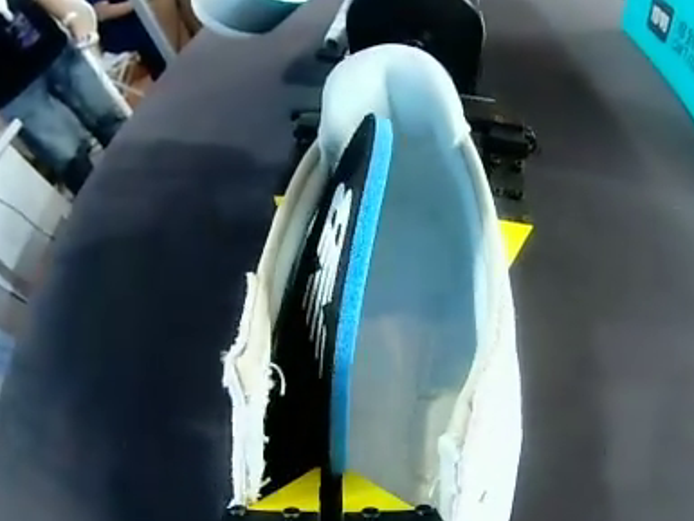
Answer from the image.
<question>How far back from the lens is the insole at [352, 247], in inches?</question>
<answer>Roughly 3.8 in.</answer>
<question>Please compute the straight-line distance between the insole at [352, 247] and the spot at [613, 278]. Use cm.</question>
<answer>Roughly 18.1 cm.</answer>
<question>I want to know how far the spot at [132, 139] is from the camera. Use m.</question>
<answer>Roughly 0.357 m.</answer>
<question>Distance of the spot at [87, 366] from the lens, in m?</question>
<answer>Roughly 0.214 m.</answer>
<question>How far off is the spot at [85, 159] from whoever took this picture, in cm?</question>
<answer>Roughly 110.4 cm.</answer>
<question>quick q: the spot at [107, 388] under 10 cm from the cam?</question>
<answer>No.</answer>
